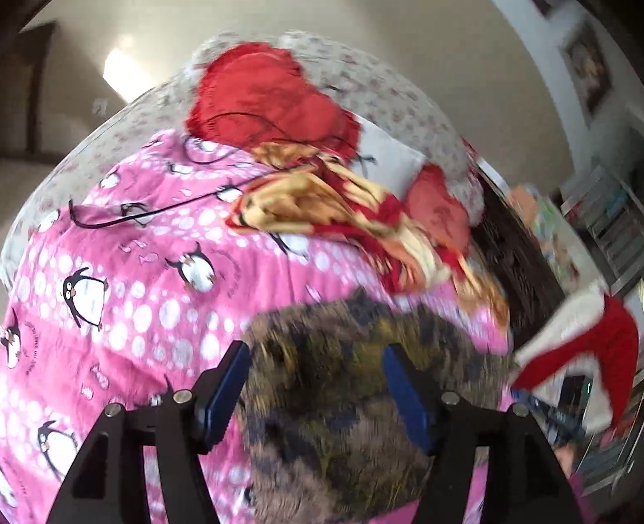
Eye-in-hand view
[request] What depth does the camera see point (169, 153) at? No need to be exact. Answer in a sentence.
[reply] From where the picture was taken, point (169, 153) is about 14 inches away.
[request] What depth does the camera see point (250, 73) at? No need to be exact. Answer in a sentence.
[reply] From where the picture was taken, point (250, 73) is about 20 inches away.
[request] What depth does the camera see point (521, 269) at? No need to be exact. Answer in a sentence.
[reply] From where the picture was taken, point (521, 269) is about 39 inches away.
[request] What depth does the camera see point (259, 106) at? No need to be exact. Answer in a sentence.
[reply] From where the picture was taken, point (259, 106) is about 20 inches away.
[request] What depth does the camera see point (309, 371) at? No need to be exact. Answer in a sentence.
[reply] From where the picture was taken, point (309, 371) is about 8 inches away.
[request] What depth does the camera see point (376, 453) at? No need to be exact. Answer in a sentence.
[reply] From where the picture was taken, point (376, 453) is about 8 inches away.
